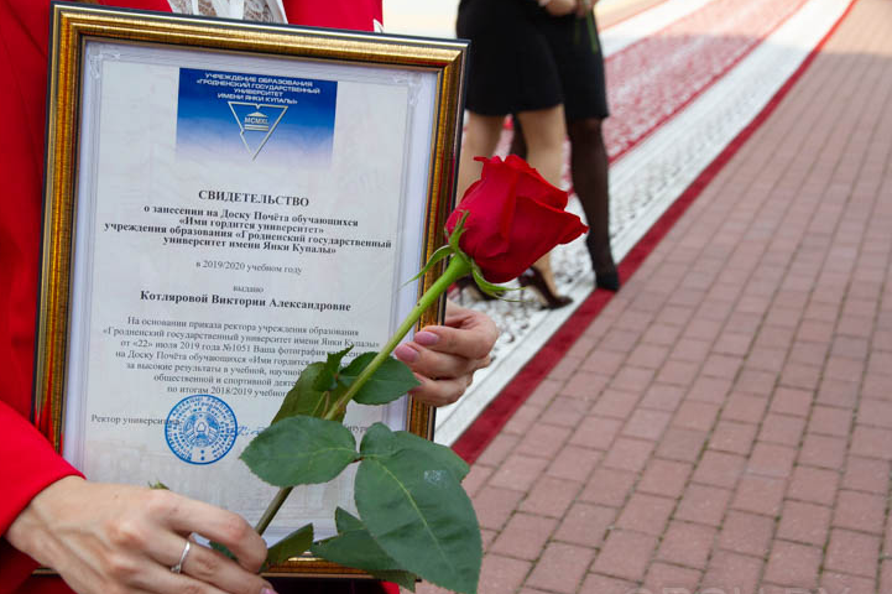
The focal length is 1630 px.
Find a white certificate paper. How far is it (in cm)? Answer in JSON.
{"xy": [234, 256], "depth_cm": 94.7}
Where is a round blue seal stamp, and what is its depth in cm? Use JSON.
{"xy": [201, 430], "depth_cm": 95.7}
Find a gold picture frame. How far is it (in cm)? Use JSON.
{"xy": [98, 191], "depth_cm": 93.0}
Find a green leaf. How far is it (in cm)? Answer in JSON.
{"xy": [420, 515], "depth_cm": 80.4}
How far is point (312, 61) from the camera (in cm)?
93.0
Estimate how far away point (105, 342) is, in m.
0.944
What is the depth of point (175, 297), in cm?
94.6
